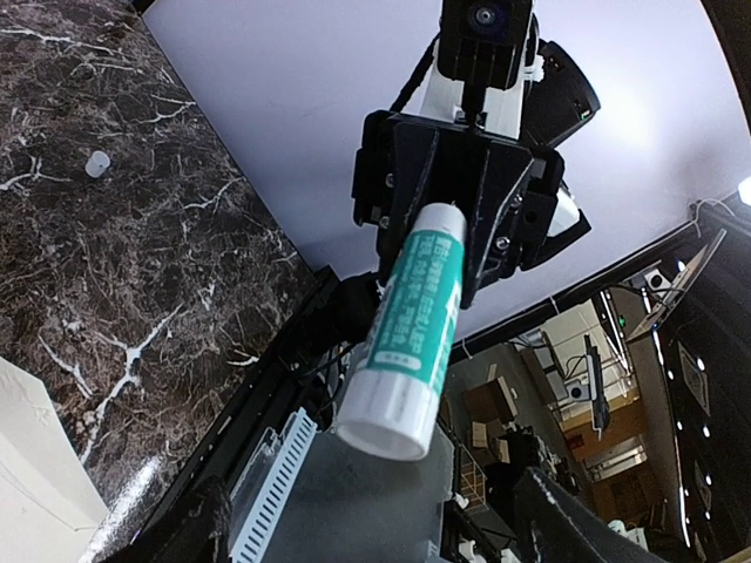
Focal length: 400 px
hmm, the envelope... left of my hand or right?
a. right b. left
b. left
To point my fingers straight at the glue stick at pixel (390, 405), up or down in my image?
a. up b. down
a. up
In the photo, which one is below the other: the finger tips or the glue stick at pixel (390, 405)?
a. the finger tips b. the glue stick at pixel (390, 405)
a. the finger tips
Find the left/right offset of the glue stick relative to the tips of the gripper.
right 0.3 centimetres
